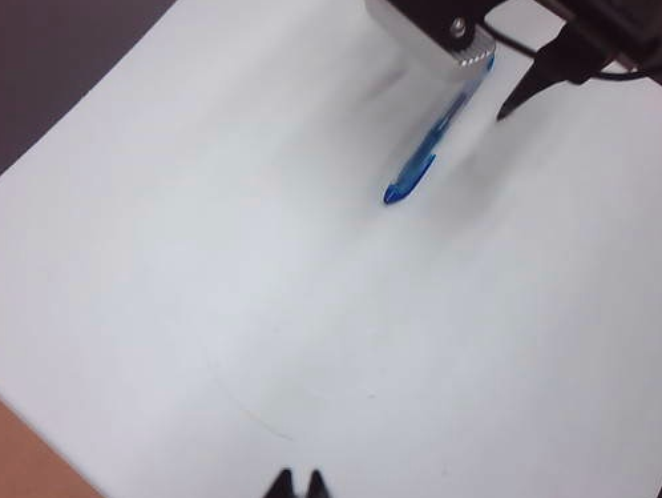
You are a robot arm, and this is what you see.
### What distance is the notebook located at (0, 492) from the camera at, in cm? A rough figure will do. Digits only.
32

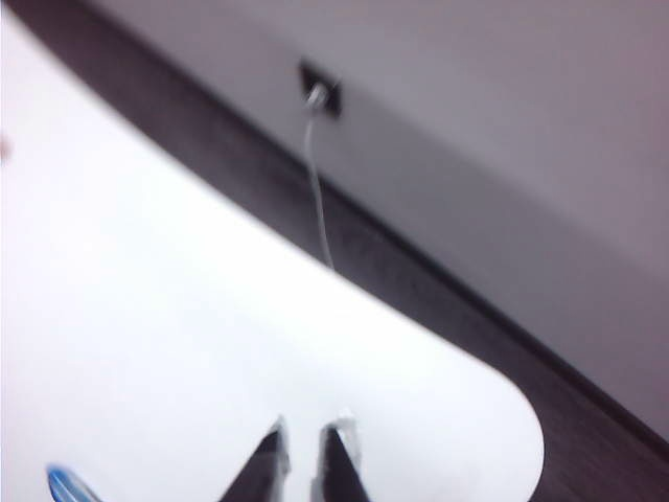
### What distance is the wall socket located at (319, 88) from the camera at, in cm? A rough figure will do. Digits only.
82

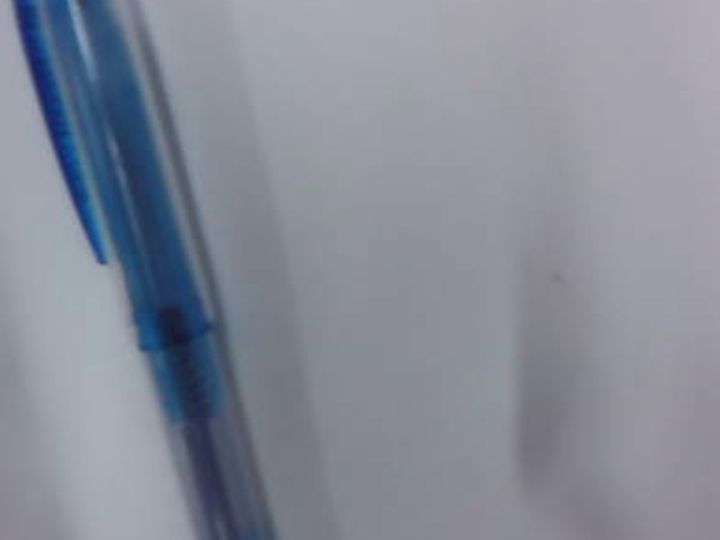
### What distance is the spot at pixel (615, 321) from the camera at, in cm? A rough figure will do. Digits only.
13

